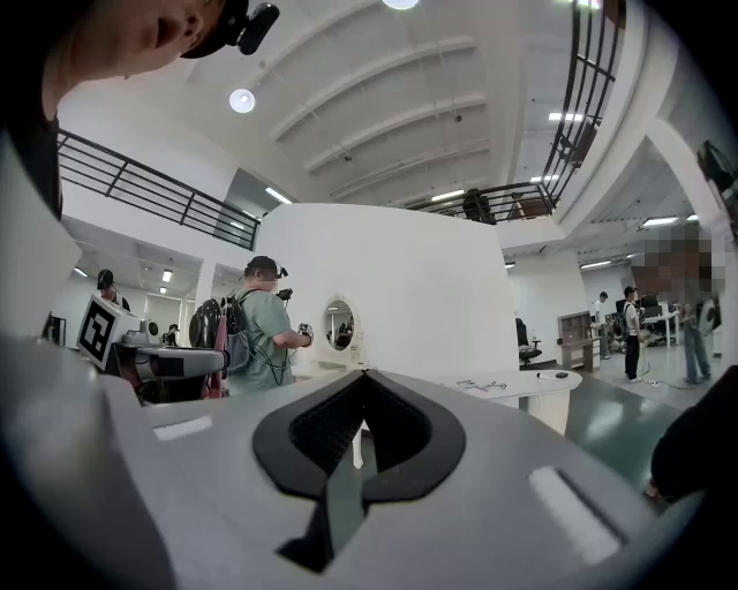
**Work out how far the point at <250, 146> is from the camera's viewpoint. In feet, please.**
11.1

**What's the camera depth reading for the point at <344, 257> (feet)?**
6.8

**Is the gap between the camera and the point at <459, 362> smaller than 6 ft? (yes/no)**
yes

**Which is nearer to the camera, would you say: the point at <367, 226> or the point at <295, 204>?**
point at <367, 226>

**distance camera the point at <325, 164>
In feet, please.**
15.9

